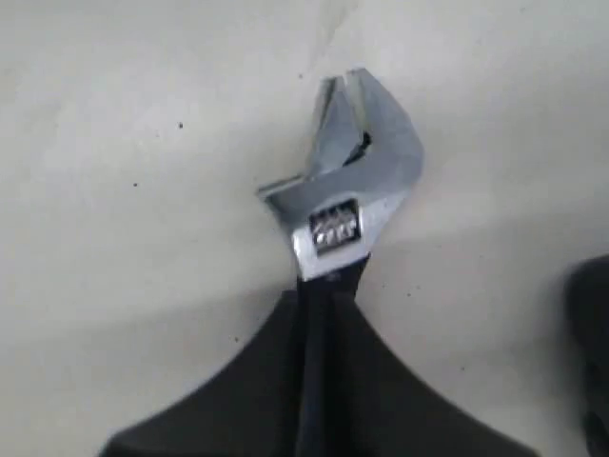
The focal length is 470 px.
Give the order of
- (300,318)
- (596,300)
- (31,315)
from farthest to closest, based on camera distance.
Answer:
(31,315) → (596,300) → (300,318)

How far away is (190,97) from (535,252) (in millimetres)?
126

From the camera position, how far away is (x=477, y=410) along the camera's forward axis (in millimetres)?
174

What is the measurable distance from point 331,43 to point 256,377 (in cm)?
10.7

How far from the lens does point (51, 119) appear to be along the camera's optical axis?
153 mm

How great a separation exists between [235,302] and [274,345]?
8.1 centimetres

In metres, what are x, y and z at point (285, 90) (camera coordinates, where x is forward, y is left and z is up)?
(0.150, 0.006, 0.038)

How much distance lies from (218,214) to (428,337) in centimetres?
8.6

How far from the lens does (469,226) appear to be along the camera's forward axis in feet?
0.521

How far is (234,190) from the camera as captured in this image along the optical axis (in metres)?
0.157

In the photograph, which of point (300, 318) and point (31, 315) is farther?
point (31, 315)

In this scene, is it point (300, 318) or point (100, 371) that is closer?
point (300, 318)

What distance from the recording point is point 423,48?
14.6 centimetres

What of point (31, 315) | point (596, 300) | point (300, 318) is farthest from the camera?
point (31, 315)

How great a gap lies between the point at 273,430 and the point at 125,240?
0.119 meters

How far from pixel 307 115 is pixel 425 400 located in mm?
101

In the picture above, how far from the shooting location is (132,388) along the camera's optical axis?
0.173 meters

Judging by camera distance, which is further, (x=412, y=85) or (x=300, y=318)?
(x=412, y=85)

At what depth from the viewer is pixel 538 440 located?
17.6cm

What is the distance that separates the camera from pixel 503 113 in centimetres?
15.1

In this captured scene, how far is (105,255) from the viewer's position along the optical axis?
0.533 feet

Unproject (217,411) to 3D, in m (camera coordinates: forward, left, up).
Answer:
(0.064, 0.012, -0.027)

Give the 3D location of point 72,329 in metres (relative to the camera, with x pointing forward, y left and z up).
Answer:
(0.168, 0.082, -0.043)
